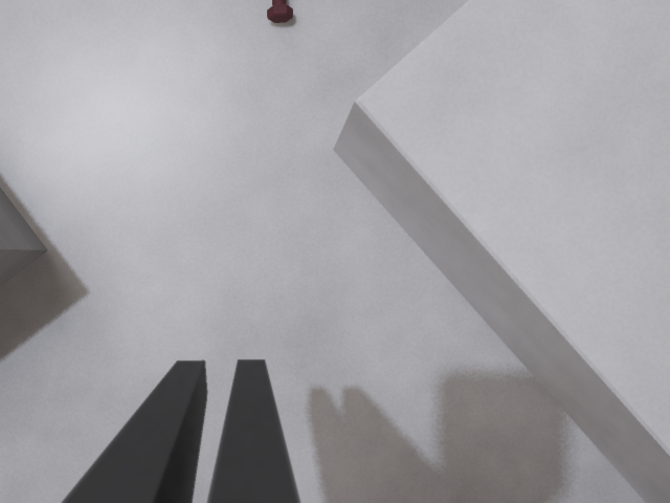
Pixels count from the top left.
hand lateral shift for the surface at x=354, y=159: 1.3 inches to the right
EE-frame delta to the surface at x=263, y=192: 0.2 inches to the right / 0.3 inches up / 4.2 inches forward
L/R of the surface at x=562, y=358 w.r.t. gripper: Right
gripper approach distance the surface at x=562, y=358: 1.6 inches
the surface at x=354, y=159 observed depth: 7.9 inches
